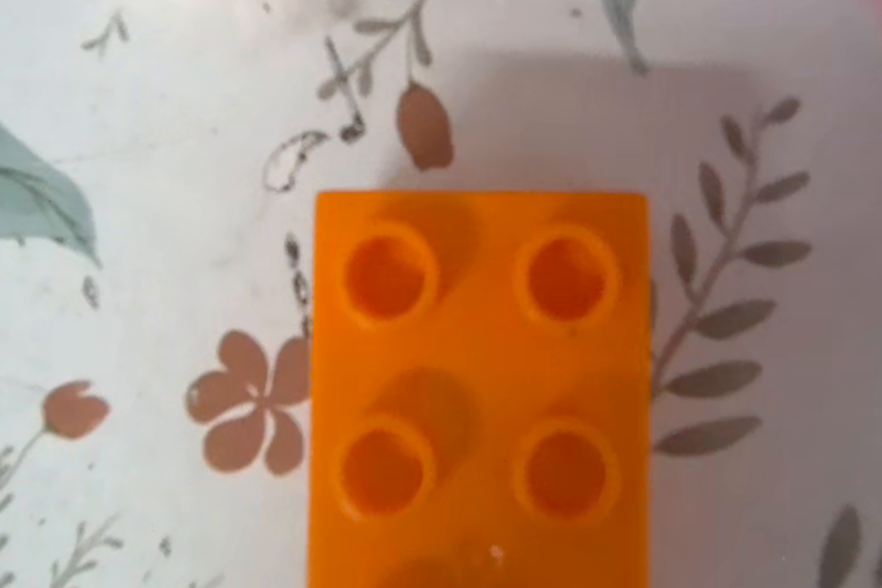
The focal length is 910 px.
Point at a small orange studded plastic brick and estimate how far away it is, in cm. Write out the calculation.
Pixel: (481, 299)
Edge pixels: (310, 566), (648, 572)
Apparent size = sqrt((648 - 310)**2 + (572 - 566)**2) = 338 px
Actual size ~ 3.2 cm
Distance from the camera = focal length * actual size / apparent size = 910 * 3.2 / 338 = 8.6 cm
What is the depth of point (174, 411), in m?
0.111
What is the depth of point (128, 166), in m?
0.114
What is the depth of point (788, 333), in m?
0.101
